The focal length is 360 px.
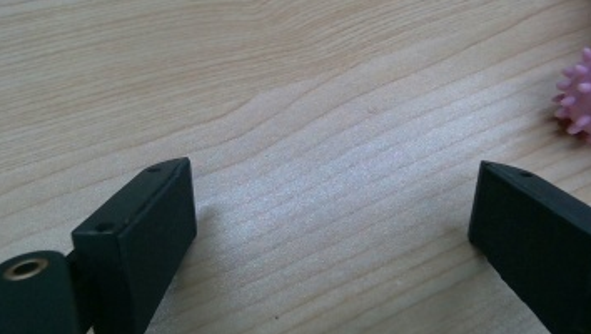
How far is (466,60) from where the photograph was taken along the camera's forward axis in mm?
134

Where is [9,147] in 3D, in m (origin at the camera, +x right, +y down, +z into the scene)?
(-0.094, -0.006, 0.118)

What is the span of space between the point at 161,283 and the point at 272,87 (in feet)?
0.26

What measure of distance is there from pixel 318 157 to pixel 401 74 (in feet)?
0.15

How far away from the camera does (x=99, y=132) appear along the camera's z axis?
0.12m

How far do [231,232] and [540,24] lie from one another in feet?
0.47

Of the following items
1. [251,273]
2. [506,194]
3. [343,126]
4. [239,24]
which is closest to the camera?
[506,194]

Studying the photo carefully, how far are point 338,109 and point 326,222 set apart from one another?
4.1 cm

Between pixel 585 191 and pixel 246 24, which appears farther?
pixel 246 24

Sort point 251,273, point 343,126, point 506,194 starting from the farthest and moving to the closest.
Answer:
point 343,126 > point 251,273 > point 506,194

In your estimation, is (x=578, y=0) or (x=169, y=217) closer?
(x=169, y=217)

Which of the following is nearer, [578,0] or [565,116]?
[565,116]

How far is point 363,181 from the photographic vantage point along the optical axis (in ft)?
0.37

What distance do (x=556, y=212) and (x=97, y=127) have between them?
5.07 inches

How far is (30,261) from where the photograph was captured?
0.06 m

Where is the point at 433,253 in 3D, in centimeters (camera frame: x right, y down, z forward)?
(3.9, 2.4, 10.2)

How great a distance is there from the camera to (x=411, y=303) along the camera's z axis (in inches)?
3.78

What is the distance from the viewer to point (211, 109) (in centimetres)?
12.5

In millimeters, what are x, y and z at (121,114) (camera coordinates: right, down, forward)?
(-60, -18, 124)

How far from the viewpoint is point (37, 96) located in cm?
12.8

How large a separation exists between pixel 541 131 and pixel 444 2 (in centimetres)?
6.7

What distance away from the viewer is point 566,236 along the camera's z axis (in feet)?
0.21

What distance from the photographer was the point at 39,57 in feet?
0.45
